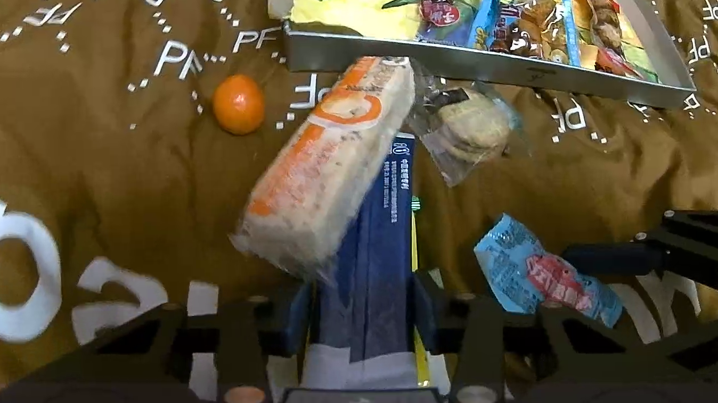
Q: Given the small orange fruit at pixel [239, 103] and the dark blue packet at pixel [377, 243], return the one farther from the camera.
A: small orange fruit
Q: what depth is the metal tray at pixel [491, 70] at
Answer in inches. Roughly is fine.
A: 10
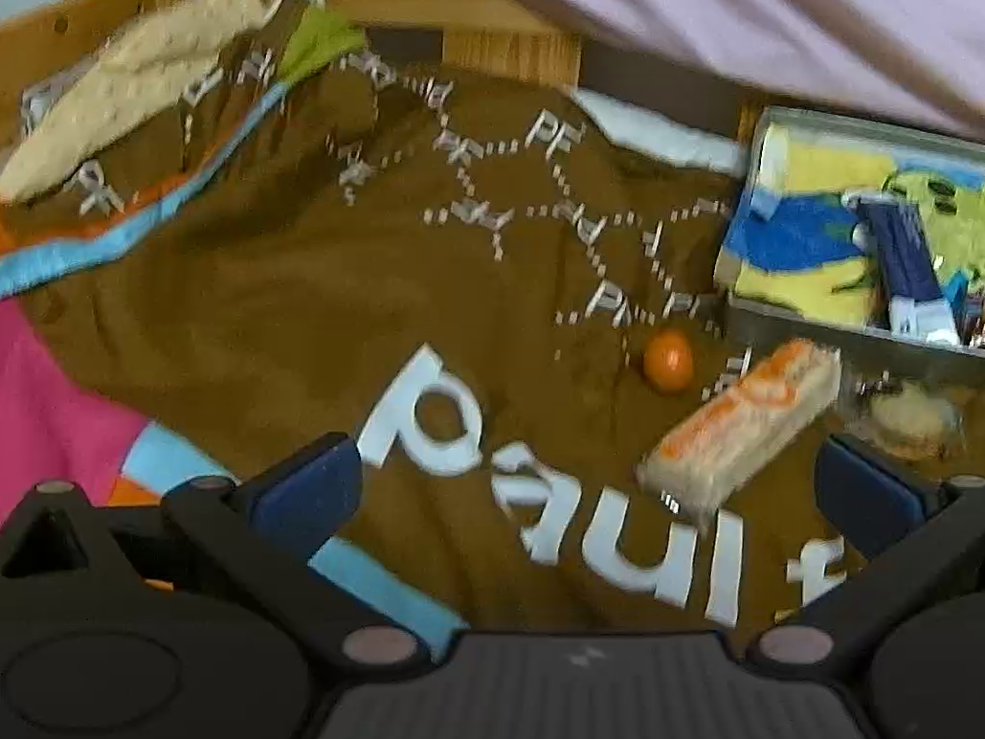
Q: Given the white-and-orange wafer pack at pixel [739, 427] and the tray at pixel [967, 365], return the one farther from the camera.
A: tray
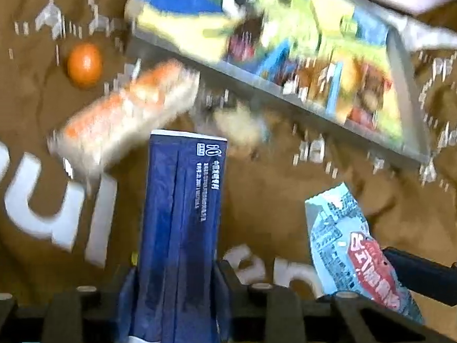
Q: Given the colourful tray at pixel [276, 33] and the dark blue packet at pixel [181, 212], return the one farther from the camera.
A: colourful tray
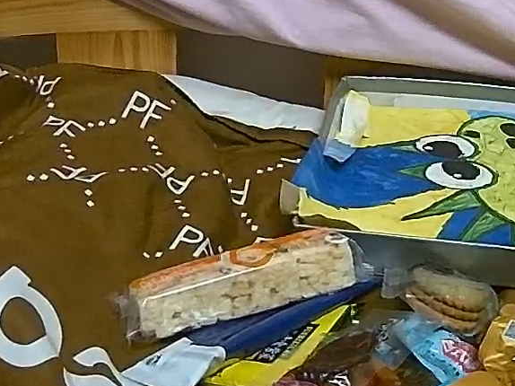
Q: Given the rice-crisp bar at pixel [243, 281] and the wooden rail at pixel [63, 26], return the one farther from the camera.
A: wooden rail
